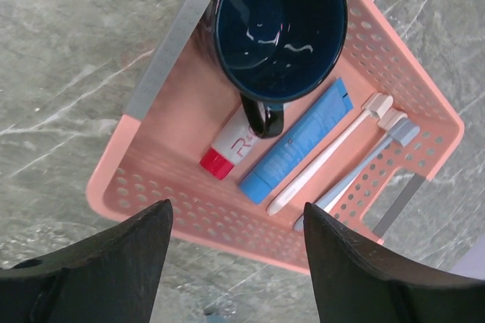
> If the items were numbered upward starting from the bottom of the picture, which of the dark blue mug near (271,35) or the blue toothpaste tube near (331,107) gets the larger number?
The dark blue mug.
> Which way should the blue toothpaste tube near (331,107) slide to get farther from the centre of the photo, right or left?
Right.
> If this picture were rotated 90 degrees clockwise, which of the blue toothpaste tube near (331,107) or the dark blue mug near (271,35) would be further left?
The blue toothpaste tube.
